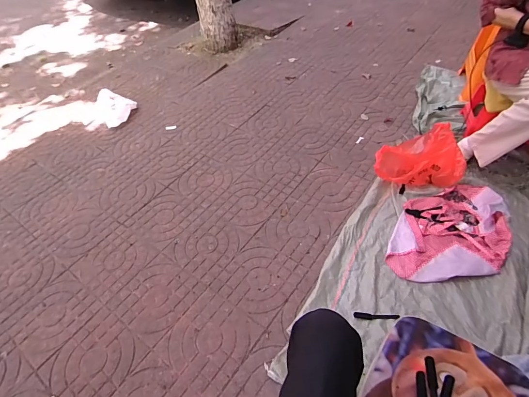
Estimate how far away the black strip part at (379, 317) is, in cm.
94.1
